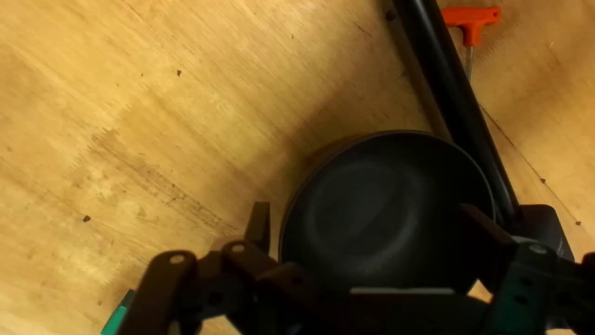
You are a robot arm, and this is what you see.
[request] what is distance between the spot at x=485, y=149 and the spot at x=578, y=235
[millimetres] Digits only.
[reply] 186
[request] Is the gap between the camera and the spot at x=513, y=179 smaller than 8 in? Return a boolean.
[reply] False
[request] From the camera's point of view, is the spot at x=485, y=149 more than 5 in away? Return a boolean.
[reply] True
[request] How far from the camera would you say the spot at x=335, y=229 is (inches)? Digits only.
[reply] 12.3
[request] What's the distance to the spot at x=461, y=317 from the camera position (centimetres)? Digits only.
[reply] 8.7
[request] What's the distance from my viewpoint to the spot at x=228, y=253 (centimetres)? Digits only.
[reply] 11.1
